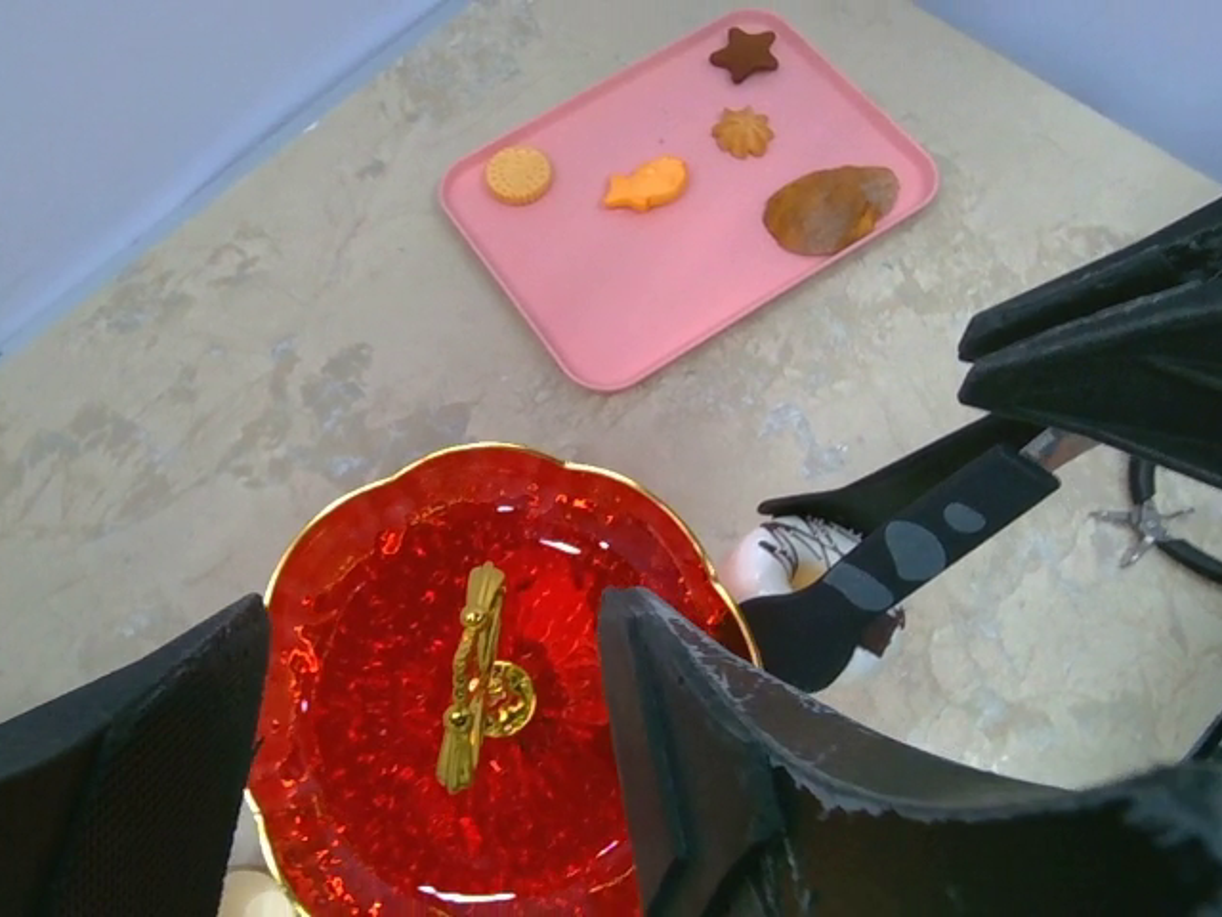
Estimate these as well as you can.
If the pink tray at column 629, row 285 and the brown pastry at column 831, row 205 were moved into a crowded drawer, which would need the larger clear patch, the brown pastry or the pink tray at column 629, row 285?

The pink tray

If the brown pastry were used as a stand-in for the size of the pink tray at column 629, row 285, would that overestimate or underestimate the size of the pink tray at column 629, row 285?

Underestimate

If the arm reached for the image centre instead of the brown pastry, which way would it need to shift to reach the brown pastry, right or left?

Right

Reading the picture as a north-up map, is the star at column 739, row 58 further south than the brown pastry?

No

